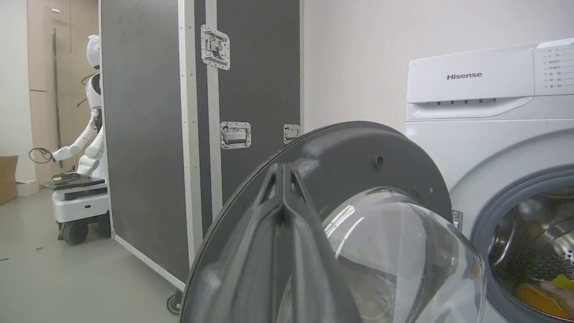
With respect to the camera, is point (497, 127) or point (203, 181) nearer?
point (497, 127)

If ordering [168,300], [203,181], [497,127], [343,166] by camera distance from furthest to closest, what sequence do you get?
[168,300] > [203,181] > [497,127] > [343,166]

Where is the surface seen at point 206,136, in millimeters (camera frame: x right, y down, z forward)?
(-207, -54, 574)

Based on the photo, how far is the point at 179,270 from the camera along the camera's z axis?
0.697m

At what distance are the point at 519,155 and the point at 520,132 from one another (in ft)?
0.146

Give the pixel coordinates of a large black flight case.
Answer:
[148,134]

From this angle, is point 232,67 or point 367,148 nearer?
point 367,148

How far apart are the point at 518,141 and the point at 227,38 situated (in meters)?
0.690

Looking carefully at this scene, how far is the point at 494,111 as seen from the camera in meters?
0.378

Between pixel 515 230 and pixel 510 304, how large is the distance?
151 millimetres

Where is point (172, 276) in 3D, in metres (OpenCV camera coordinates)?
(-0.383, 0.403, 0.729)

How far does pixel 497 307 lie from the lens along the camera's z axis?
0.411 m

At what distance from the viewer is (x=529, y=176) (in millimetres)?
364

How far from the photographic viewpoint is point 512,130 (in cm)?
36.3

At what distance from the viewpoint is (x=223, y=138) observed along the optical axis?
2.007 feet

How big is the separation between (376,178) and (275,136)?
0.592 m

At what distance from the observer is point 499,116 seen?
0.375 metres

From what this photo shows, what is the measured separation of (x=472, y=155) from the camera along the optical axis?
405 mm
